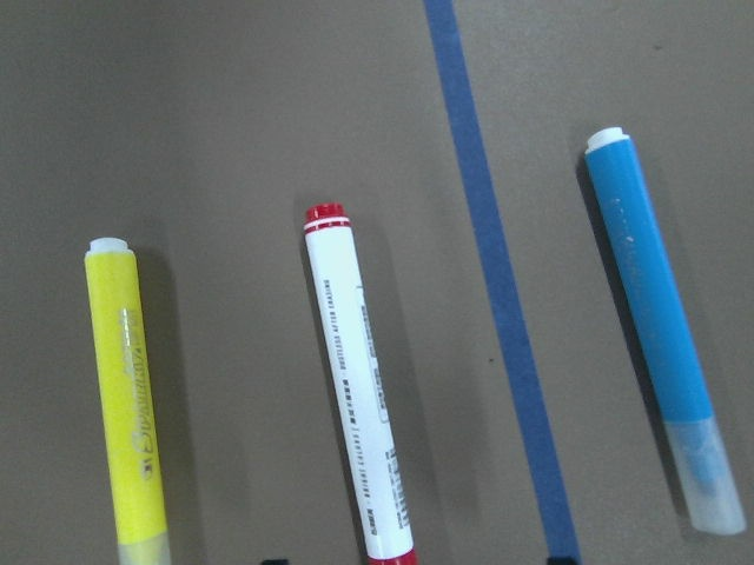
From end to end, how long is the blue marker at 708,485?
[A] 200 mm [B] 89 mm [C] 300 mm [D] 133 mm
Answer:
D
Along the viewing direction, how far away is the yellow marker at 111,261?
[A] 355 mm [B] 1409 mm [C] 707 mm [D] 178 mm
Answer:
D
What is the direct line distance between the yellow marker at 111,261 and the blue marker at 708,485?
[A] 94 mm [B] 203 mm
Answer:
B
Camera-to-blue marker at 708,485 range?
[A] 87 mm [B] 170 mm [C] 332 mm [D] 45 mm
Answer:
B
